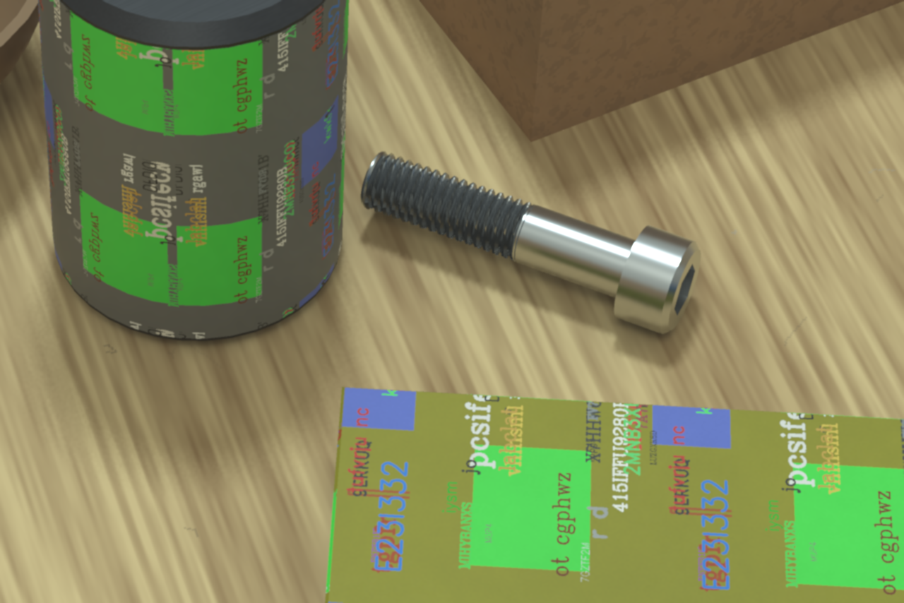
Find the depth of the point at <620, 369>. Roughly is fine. Approximately 88 centimetres.
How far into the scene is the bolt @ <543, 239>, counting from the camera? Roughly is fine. 88 centimetres, roughly.
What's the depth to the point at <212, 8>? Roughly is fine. I'd say 80 centimetres.
